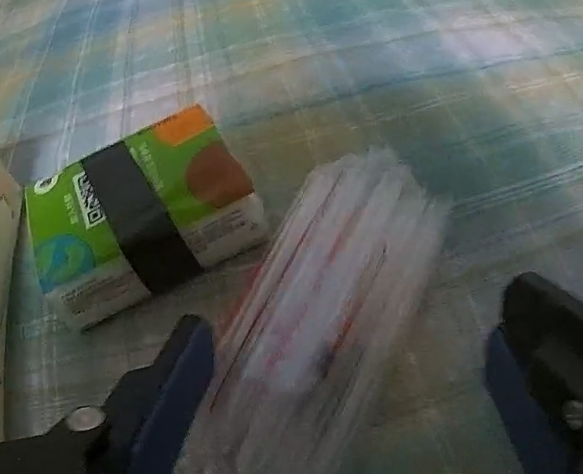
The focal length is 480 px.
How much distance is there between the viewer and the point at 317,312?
0.426ft

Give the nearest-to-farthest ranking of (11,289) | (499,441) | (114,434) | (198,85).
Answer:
(114,434) → (499,441) → (11,289) → (198,85)

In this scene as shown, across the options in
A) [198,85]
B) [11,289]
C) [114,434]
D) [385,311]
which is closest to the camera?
[114,434]

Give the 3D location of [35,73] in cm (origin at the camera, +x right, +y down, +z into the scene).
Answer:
(-15.9, -9.5, 25.4)

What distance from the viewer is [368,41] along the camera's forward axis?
220 mm

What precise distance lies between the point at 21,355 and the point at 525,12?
0.289 metres

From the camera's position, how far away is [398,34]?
0.223 metres

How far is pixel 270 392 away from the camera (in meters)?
0.123

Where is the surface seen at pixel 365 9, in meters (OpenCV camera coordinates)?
(0.039, -0.125, 0.242)

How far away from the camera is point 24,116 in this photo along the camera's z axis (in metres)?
0.226

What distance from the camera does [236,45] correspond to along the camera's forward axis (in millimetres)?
233

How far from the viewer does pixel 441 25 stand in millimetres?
224

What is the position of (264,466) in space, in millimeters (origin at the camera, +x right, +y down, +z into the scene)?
(-8, 60, 116)

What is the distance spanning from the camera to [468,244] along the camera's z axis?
14.7 centimetres

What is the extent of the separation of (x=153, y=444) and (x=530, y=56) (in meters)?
0.225

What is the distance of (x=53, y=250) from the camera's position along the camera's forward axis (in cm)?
13.7

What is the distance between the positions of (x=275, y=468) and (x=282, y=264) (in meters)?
0.057

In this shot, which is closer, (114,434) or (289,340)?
(114,434)

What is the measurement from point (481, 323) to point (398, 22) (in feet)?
0.555

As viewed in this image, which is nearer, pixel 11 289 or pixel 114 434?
pixel 114 434

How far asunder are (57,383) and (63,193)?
6.2cm

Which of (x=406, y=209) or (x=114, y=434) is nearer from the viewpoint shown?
(x=114, y=434)
